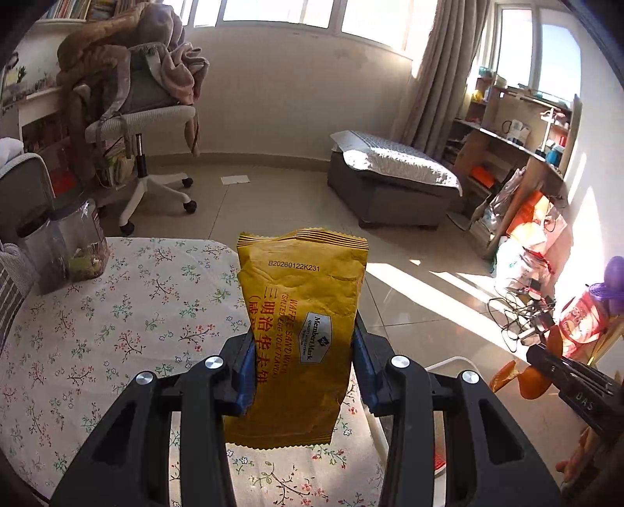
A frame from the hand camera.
<question>Judging from the image, how far is the surface at 386,383 from the floral-print tablecloth at 116,312 (cm)? No need to be exact. Just the number.</question>
<answer>41</answer>
<question>Estimate the distance between the camera and the floral-print tablecloth at 116,312. (in cm) No need to be exact. Just the number.</question>
<answer>29</answer>
<question>the yellow crinkled foil snack wrapper at 302,312 or the surface at 159,294 nearer to camera</question>
<answer>yellow crinkled foil snack wrapper at 302,312</answer>
